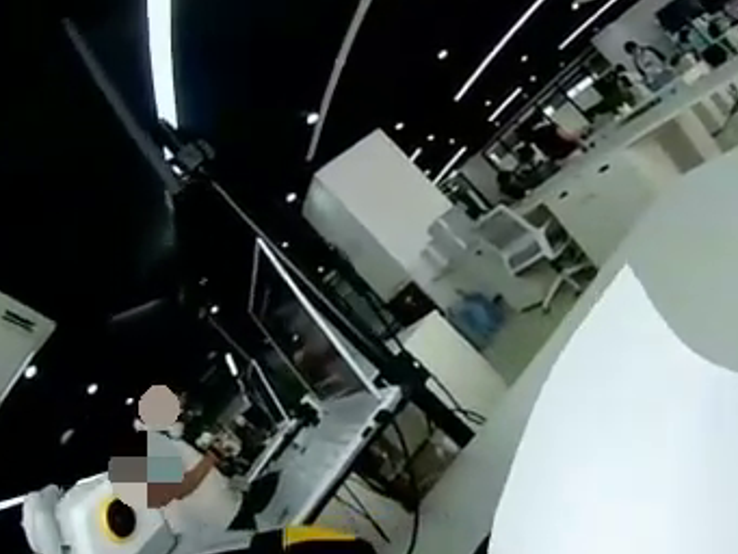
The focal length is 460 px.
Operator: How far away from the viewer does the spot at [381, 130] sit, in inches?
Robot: 198.6 in
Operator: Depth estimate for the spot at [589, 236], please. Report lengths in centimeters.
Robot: 268.2 cm
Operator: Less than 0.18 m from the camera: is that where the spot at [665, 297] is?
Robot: no
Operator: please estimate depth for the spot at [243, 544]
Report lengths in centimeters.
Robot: 23.5 cm
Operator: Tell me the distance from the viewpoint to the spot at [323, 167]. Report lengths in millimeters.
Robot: 4824 mm
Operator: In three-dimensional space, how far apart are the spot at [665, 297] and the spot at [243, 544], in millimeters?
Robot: 505 mm
